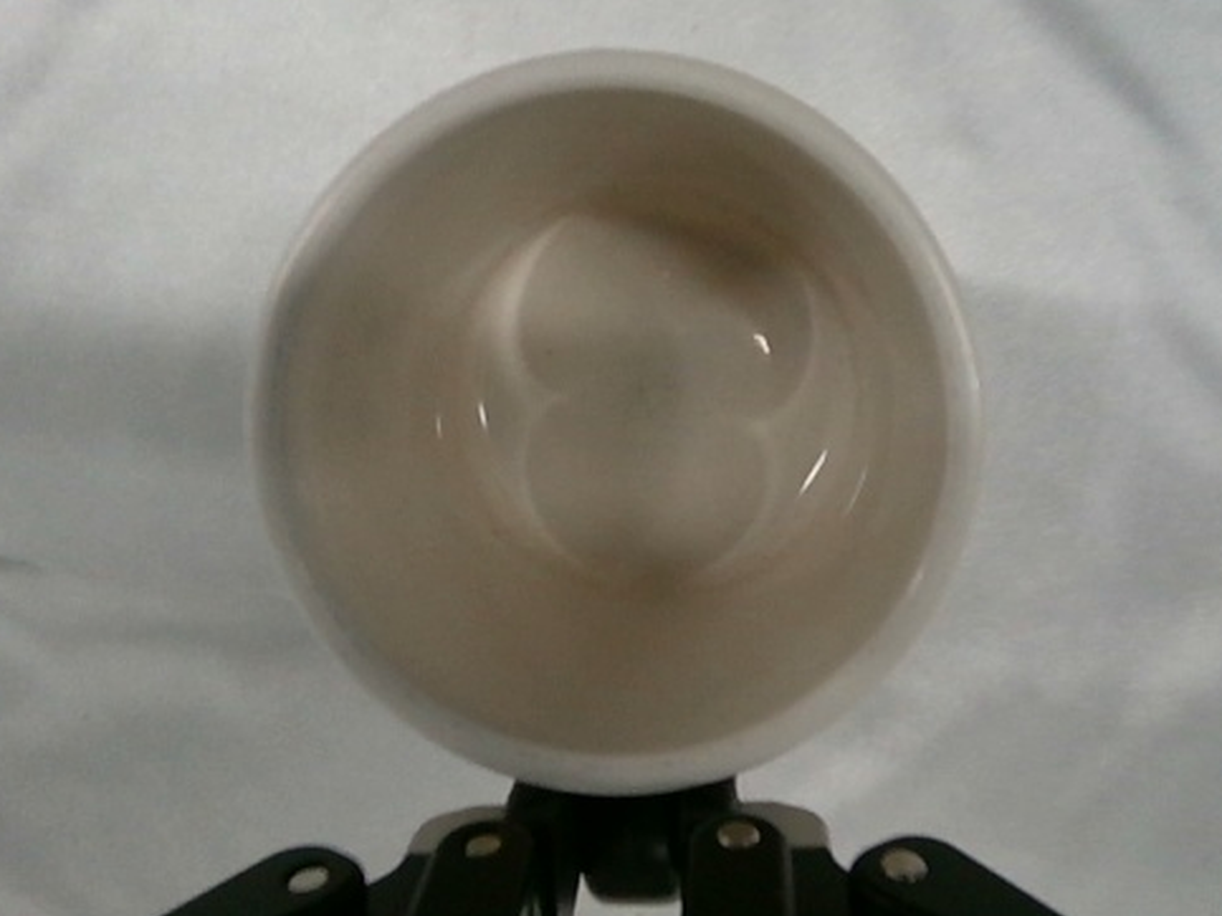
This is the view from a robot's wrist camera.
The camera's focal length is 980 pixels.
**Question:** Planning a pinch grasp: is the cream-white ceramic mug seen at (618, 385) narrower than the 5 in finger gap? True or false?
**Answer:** true

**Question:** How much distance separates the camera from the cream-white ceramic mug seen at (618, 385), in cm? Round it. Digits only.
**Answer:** 20

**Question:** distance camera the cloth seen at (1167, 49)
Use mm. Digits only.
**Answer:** 243

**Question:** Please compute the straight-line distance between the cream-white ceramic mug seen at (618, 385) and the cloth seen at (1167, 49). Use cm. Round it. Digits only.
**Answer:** 16

